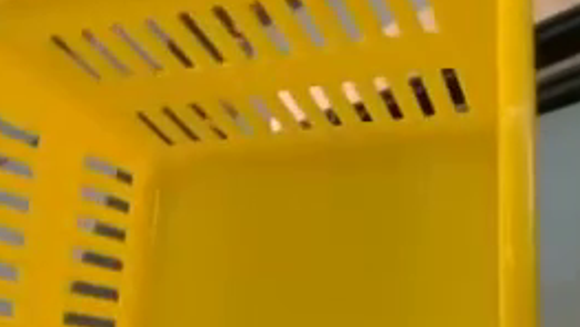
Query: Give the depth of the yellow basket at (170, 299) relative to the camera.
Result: 7.2 inches
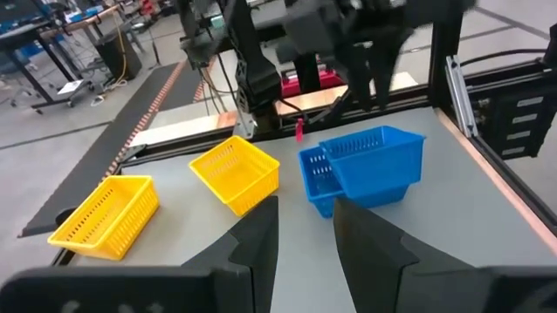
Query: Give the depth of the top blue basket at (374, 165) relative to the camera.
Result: 14.3 inches
